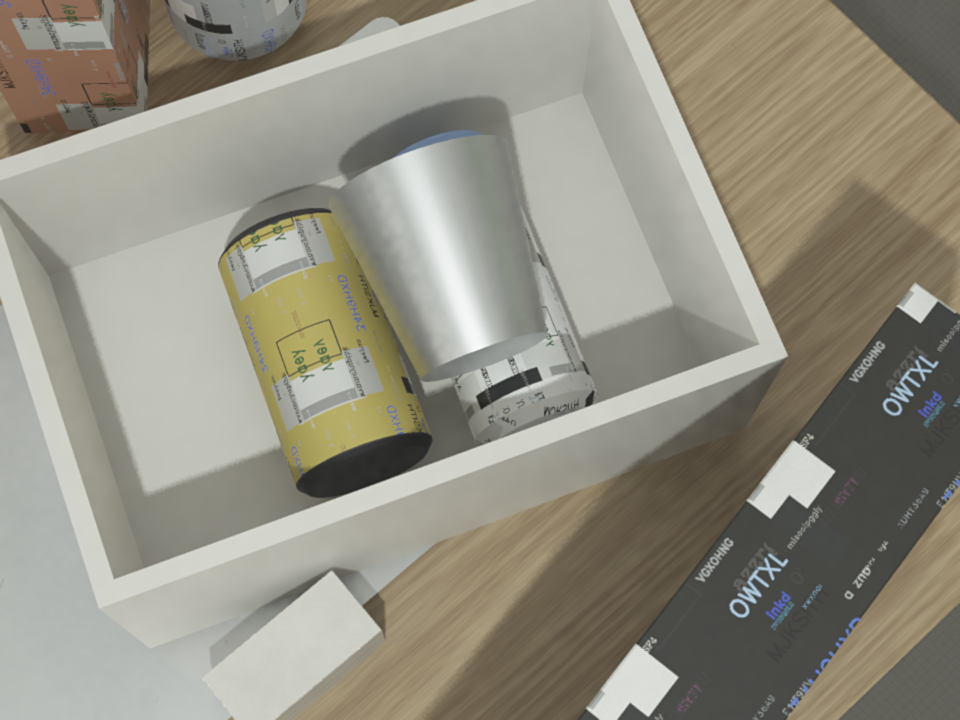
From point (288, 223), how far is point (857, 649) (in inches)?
12.95

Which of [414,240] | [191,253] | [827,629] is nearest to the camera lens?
[827,629]

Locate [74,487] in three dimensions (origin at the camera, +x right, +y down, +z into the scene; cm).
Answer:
(-16.5, 5.2, 72.4)

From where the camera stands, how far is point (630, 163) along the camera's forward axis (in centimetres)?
85.6

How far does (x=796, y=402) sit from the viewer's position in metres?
0.861

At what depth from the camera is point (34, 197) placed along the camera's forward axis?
2.589 feet

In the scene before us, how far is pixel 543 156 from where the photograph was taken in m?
0.894

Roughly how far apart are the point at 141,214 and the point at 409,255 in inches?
6.63

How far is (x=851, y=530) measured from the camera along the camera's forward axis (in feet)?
2.082

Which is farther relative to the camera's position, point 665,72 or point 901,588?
point 665,72

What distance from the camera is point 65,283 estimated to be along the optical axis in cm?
87.3

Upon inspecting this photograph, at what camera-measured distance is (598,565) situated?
83.7cm

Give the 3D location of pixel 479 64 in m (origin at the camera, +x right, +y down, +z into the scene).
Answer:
(0.000, -0.138, 0.829)

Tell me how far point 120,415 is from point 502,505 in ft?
0.627

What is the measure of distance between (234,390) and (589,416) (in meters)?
0.205

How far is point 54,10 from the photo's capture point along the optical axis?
30.58 inches
